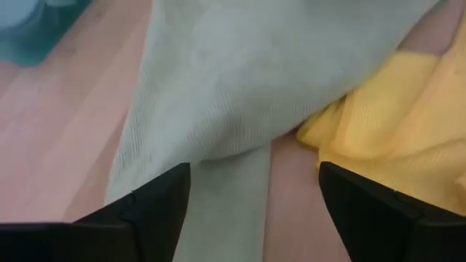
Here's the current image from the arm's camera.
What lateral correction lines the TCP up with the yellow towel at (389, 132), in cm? 8.0 cm right
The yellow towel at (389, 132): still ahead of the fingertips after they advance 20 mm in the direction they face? yes
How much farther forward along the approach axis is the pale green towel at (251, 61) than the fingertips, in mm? approx. 51 mm
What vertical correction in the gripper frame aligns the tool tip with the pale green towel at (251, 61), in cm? 4.7 cm up
